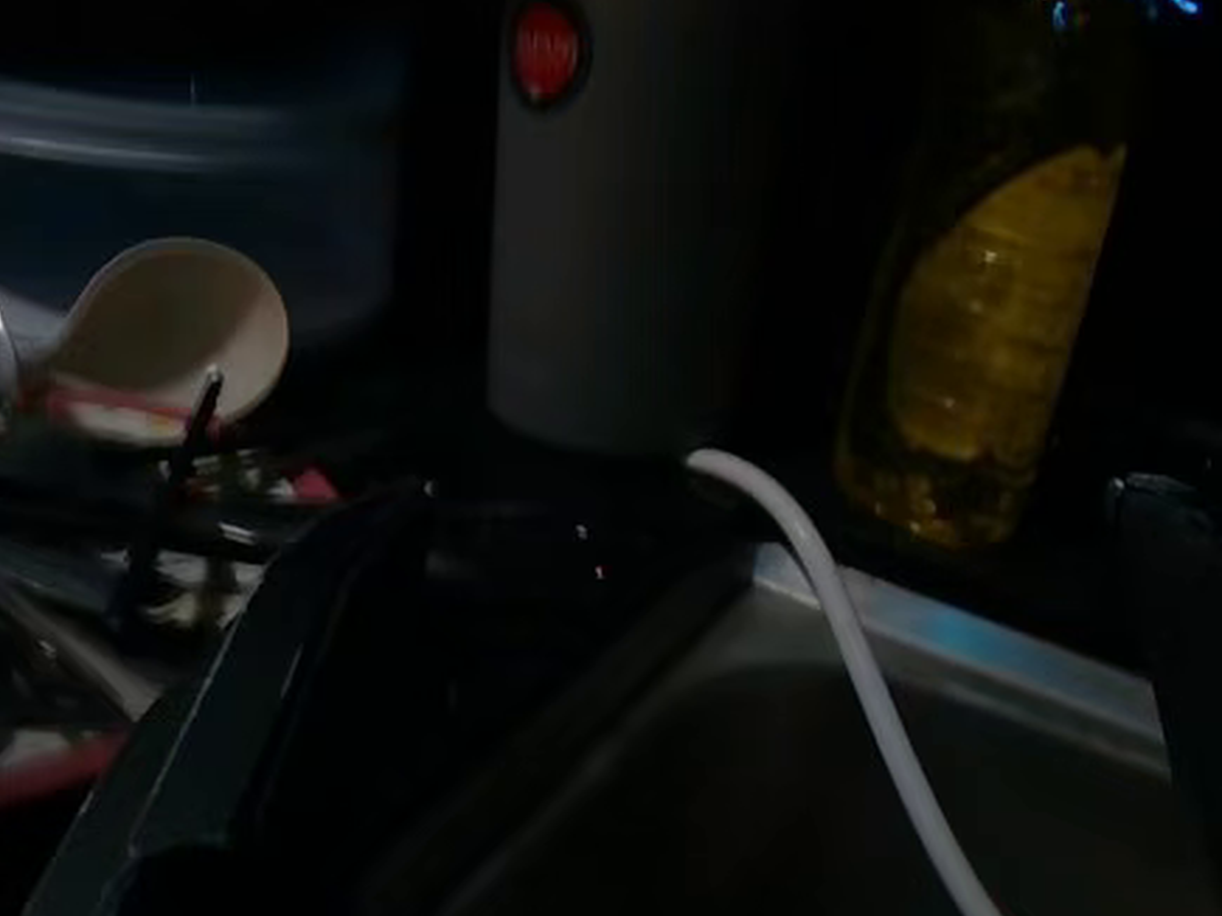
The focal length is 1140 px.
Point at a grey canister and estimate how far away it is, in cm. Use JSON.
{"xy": [630, 113], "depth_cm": 42.1}
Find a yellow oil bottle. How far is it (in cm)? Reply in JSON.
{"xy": [979, 304], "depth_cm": 44.7}
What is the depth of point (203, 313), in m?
0.448
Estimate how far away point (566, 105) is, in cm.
42.6
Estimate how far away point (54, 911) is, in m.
0.061
